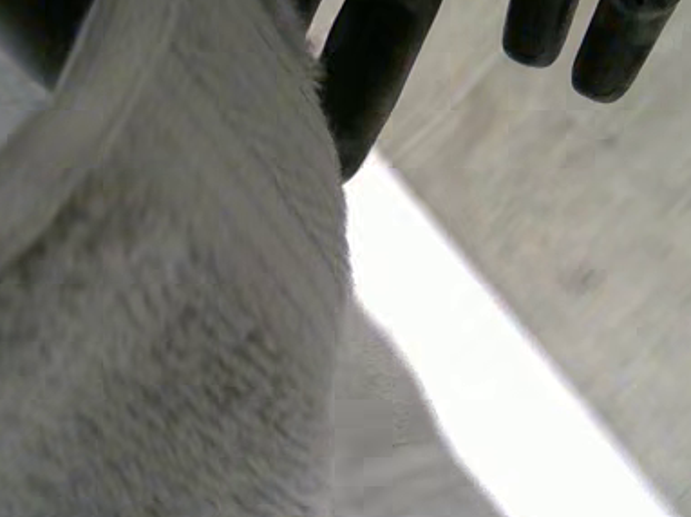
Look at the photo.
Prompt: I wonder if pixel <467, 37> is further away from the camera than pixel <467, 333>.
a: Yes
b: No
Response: a

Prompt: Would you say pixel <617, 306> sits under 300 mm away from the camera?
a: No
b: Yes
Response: a

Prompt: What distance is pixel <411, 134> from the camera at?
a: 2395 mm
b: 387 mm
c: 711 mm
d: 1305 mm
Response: c

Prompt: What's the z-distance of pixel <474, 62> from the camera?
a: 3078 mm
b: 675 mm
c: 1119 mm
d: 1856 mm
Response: b

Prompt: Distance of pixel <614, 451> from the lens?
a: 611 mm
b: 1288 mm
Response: a

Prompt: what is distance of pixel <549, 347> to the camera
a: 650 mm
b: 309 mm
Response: a

